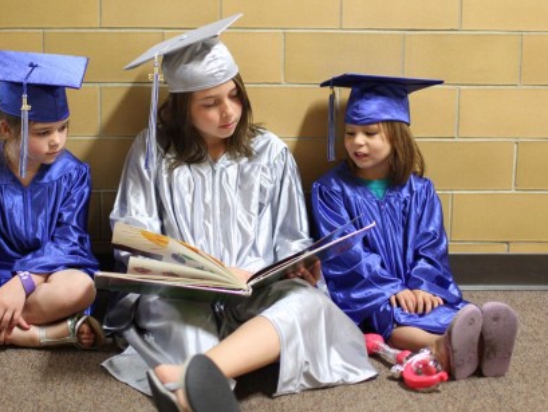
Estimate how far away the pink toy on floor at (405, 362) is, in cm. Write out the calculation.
Edges: (368, 354), (448, 379)
True size ~ 21.6 cm
Size in the image = sqrt((448 - 368)**2 + (379 - 354)**2) = 84 px
Focal length ~ 730 px
Distance from the camera = focal length * true size / size in the image = 730 * 21.6 / 84 = 187.7 cm
